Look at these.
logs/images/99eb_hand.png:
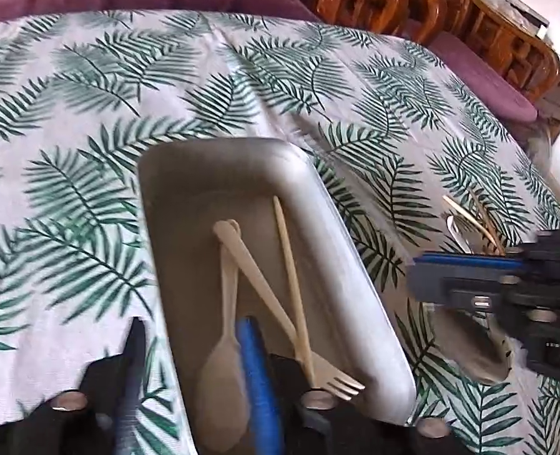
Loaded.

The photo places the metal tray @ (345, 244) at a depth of 24 cm.
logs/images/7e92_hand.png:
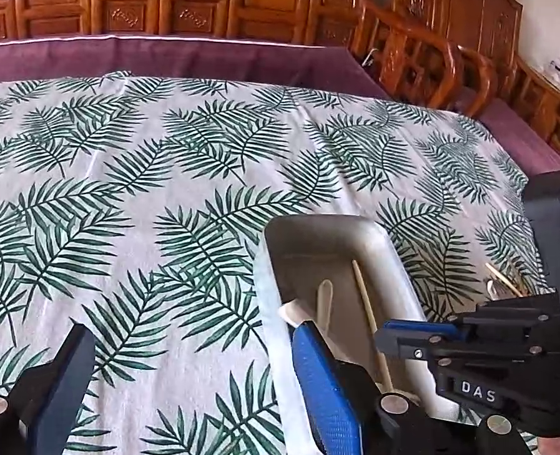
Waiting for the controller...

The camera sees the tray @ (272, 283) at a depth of 28 cm.
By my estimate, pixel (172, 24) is 106 cm from the camera.
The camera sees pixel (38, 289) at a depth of 27 cm.
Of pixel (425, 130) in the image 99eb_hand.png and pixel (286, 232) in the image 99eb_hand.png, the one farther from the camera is pixel (425, 130) in the image 99eb_hand.png.
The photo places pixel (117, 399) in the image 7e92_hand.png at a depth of 23 cm.
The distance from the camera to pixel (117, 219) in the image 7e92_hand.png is 35 cm.
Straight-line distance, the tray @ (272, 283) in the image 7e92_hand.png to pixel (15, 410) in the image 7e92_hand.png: 22 cm.
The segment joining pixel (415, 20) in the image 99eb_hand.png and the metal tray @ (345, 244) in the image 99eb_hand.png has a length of 85 cm.
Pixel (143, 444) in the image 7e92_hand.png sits 22 cm from the camera.
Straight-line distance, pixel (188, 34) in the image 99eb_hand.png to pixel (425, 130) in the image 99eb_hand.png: 34 cm.
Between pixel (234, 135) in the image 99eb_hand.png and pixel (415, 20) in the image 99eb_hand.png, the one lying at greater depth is pixel (415, 20) in the image 99eb_hand.png.
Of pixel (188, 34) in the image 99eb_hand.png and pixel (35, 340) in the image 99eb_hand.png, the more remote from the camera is pixel (188, 34) in the image 99eb_hand.png.
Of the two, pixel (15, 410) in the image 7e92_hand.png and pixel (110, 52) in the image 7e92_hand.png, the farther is pixel (110, 52) in the image 7e92_hand.png.
